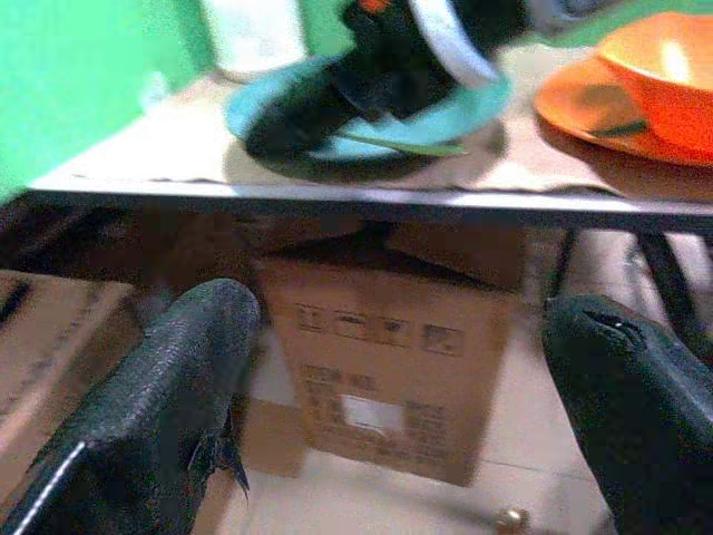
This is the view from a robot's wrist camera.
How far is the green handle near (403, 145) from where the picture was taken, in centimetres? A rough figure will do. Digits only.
31
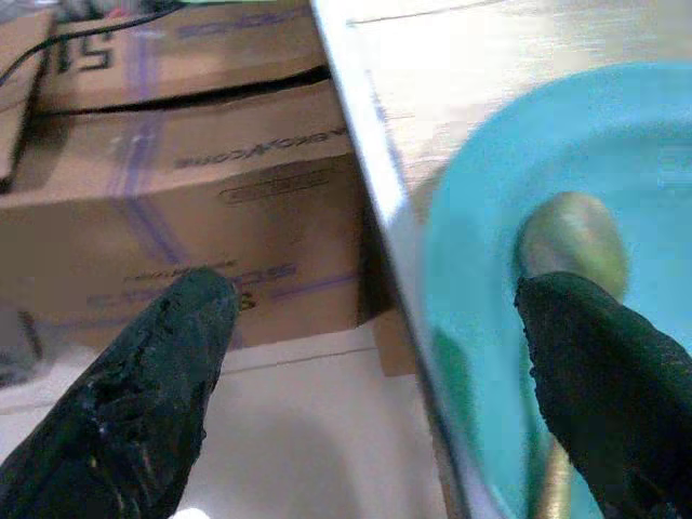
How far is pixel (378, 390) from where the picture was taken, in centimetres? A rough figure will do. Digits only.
82
